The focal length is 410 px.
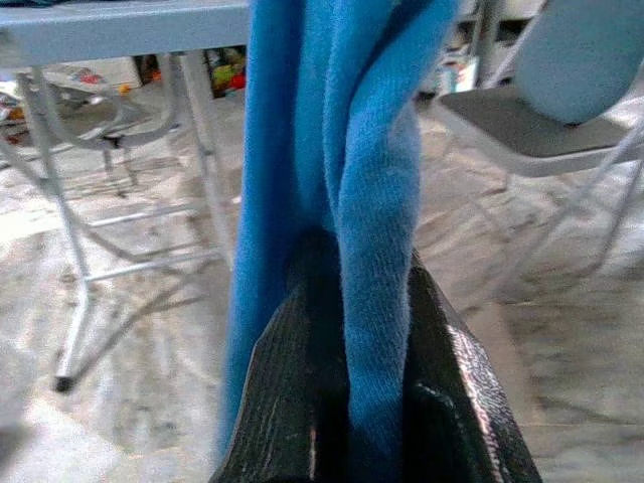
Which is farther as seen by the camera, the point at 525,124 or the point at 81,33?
the point at 525,124

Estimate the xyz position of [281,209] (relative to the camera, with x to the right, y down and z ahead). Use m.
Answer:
(-0.010, -0.006, 0.098)

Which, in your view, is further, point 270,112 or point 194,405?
point 194,405

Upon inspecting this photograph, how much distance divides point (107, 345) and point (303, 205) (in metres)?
1.050

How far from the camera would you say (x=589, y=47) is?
876mm

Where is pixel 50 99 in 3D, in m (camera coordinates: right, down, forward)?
(-0.553, -0.282, 0.839)

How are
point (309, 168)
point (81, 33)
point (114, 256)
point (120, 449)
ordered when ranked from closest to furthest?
point (309, 168), point (81, 33), point (120, 449), point (114, 256)

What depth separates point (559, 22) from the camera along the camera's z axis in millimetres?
944

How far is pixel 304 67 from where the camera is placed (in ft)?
0.291

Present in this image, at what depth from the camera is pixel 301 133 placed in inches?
3.70

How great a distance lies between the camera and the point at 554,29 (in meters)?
0.951

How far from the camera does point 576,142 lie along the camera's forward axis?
86.6cm

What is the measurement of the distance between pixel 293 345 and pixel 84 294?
1.053m

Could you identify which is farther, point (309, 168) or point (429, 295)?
point (309, 168)

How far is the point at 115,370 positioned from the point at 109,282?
294 millimetres

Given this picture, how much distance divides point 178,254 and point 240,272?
3.847 feet

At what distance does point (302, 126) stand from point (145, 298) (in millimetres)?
1105

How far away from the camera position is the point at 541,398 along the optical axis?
33.90 inches

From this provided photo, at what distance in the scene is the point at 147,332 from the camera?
1001 mm

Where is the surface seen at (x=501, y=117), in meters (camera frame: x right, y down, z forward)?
(0.419, -0.277, 0.949)

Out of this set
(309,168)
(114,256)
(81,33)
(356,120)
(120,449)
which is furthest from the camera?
(114,256)

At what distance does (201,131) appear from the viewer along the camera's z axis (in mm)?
933

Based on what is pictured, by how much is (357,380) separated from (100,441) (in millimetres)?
962
